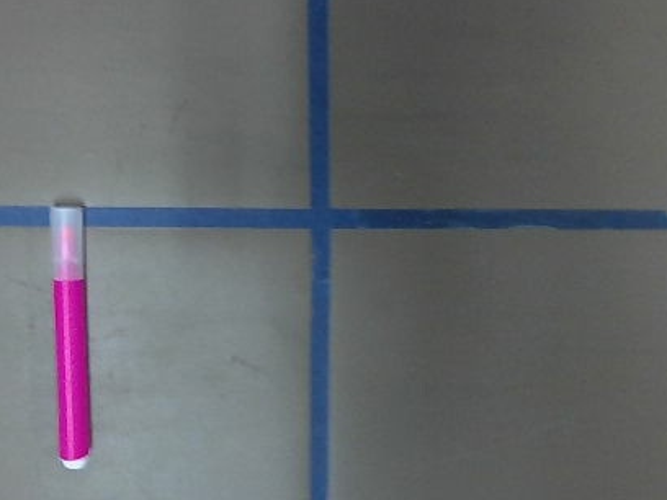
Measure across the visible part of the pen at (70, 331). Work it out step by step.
Actual size: about 13.3 cm
Endpoints: (66, 206), (76, 467)
Size in pixels = sqrt((76 - 66)^2 + (467 - 206)^2) = 261 px
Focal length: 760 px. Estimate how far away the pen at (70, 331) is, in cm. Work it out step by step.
Depth = focal length * actual size / size in pixels = 760 * 13.3 / 261 = 38.7 cm
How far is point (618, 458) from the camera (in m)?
0.407
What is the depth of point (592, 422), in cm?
40.3
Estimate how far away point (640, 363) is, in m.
0.399
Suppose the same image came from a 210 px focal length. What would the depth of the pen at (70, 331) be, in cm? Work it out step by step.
Depth = focal length * actual size / size in pixels = 210 * 13.3 / 261 = 10.7 cm
